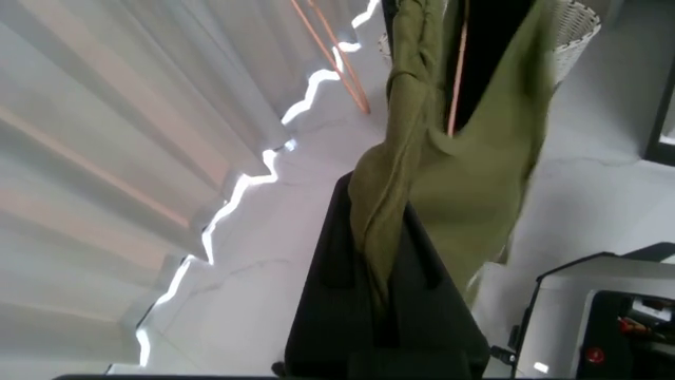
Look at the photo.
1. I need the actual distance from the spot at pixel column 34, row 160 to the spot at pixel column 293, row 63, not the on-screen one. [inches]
36.7
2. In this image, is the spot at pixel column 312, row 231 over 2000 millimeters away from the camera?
no
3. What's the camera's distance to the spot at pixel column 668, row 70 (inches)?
43.9
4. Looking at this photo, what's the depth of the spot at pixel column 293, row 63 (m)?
1.407
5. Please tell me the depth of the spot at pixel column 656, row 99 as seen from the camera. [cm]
108.0
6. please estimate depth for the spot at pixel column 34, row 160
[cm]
80.8
